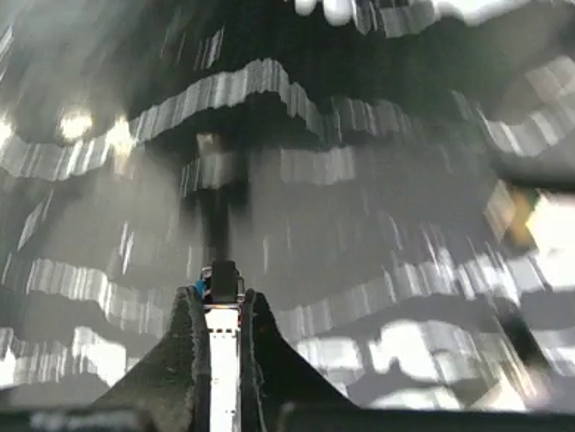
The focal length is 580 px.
What's the camera's distance to the small plug near (223,280)? I need it in cm. Reply in plain English. Along the camera's viewing axis, the small plug near (223,280) is 13.9 cm out.
Find the distance between the point at (247,330) and the camera. I need it in cm. Reply in plain English. In camera coordinates, the point at (247,330) has a depth of 11.1 cm.
Say whether the point at (118,327) sits closer to the lens than the point at (0,62) does. no
How far away does the point at (515,404) sit from the point where this was shot? I need it in cm. Reply in plain English. The point at (515,404) lies at roughly 22.7 cm from the camera.
How far is the small plug near (223,280) from the point at (246,296)? I need it in cm. Reply in plain English. The straight-line distance between the small plug near (223,280) and the point at (246,296) is 0.7 cm.
So is the point at (19,391) further from the camera than 10 cm, would you say? yes
The point at (367,182): less than 30 cm from camera? yes
